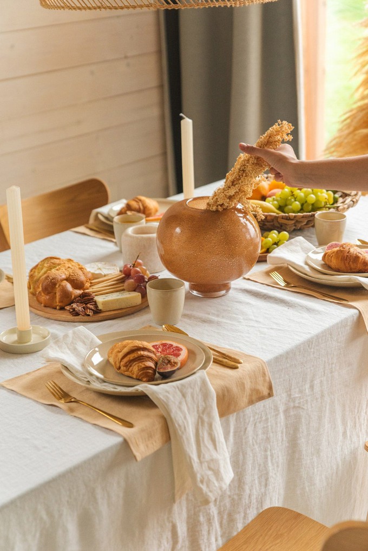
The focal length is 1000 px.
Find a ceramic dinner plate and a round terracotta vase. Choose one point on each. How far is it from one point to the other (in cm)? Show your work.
Ceramic dinner plate: at (142, 336), depth ≈ 201.1 cm
Round terracotta vase: at (207, 245), depth ≈ 222.2 cm
Gap across the image ≈ 23.3 cm
Depth gap = 222.2 − 201.1 = 21.1 cm
Total distance = √(gap across the image² + depth gap²) = √(23.3² + 21.1²) = 31.4 cm
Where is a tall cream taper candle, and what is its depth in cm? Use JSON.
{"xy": [18, 258], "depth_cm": 200.0}
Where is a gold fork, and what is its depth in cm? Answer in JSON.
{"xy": [69, 398], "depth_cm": 184.5}
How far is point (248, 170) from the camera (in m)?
2.214
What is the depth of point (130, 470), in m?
1.756
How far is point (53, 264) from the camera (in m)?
2.335
